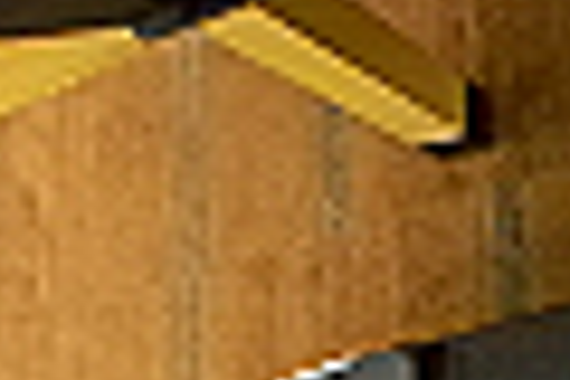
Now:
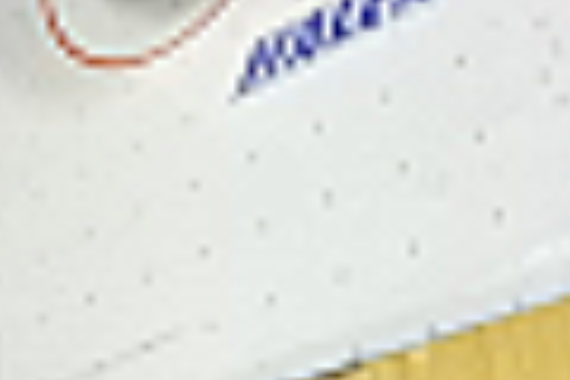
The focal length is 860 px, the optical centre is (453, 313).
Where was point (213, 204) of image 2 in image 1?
out of view
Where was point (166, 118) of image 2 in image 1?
out of view
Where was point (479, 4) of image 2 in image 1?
out of view
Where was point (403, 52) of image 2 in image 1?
out of view
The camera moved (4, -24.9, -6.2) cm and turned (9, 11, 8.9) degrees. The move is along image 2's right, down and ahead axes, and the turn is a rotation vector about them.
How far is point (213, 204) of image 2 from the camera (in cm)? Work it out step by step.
Same point in image 1: out of view, so can't triangulate
Estimated depth ≈ 28.7 cm
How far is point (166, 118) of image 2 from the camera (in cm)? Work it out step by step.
Same point in image 1: out of view, so can't triangulate
Estimated depth ≈ 30.6 cm
